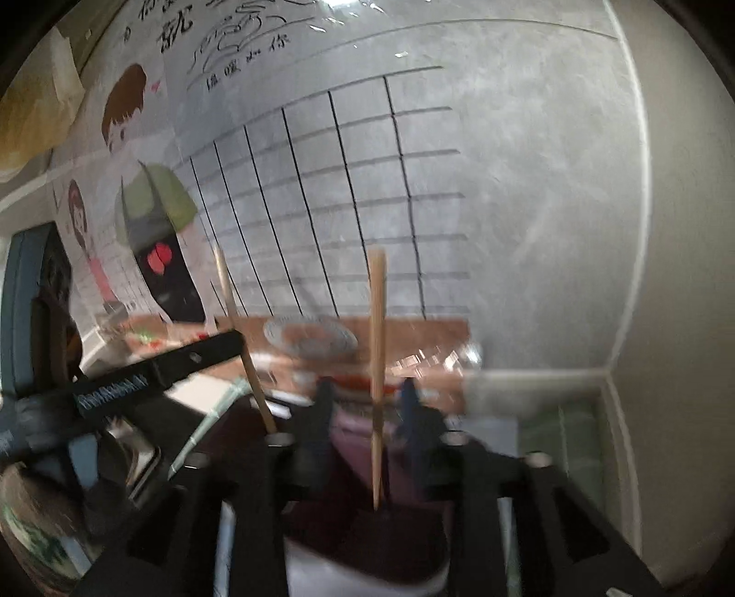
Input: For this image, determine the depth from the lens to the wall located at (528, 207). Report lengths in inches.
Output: 6.2 in
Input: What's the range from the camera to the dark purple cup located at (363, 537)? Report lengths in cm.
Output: 17.9 cm
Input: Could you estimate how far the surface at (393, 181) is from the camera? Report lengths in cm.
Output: 18.1 cm
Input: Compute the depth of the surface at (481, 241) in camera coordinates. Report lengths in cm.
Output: 18.4 cm
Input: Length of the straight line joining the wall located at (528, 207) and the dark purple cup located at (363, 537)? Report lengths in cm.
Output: 28.1 cm
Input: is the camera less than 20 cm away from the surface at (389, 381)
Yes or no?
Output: no
